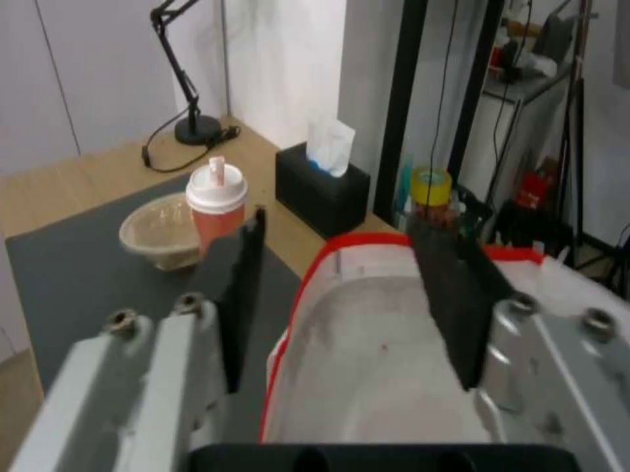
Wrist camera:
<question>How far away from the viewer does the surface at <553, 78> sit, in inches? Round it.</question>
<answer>~70 in</answer>
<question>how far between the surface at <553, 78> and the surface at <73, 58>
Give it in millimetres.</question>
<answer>~2326 mm</answer>
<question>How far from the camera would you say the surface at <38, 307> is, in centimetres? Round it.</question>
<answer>~54 cm</answer>
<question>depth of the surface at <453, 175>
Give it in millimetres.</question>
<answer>~1325 mm</answer>
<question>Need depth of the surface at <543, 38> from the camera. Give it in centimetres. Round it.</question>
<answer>~176 cm</answer>
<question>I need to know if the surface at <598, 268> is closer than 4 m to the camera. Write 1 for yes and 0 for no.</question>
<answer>1</answer>
